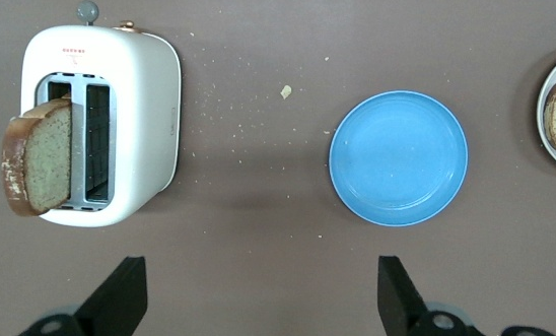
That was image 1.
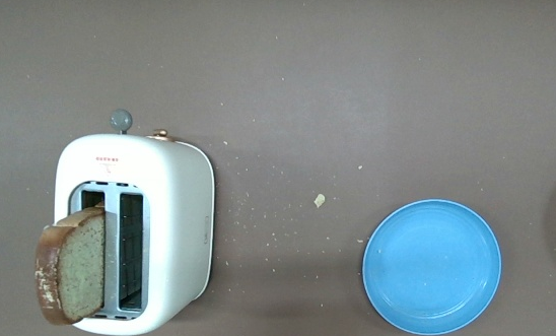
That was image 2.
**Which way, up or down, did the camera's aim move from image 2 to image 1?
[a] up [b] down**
b

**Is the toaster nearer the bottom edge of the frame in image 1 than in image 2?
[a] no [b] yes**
a

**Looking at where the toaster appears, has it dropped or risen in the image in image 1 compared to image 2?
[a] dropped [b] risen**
b

